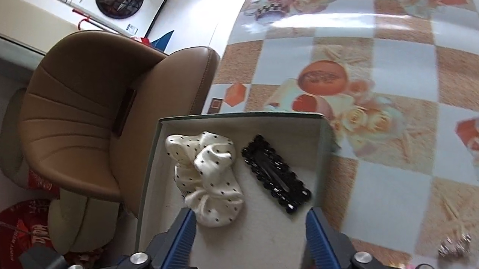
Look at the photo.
The black hair clip at (263,160) needs to end up where the white polka-dot scrunchie at (204,158) is; how far left/right, up/down and forward/back should it go by the camera's axes? I need it in centimeters.
Answer:
5.5 centimetres left, then 0.2 centimetres up, then 0.2 centimetres back
Is the black hair clip wider than what fits between fingers that open to 5 centimetres? (Y/N)
Answer:
N
